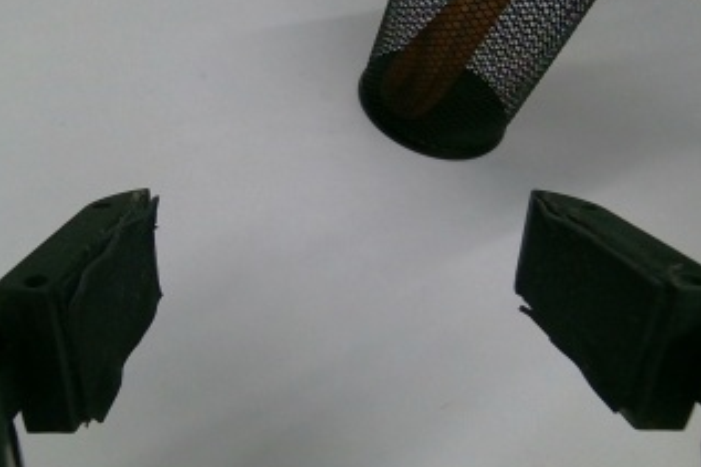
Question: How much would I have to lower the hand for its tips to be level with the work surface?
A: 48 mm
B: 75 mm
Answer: B: 75 mm

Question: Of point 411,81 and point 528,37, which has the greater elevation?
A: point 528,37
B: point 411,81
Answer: A: point 528,37

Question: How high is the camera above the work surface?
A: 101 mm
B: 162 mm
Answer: B: 162 mm

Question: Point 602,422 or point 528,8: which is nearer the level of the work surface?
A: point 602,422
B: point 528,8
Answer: A: point 602,422

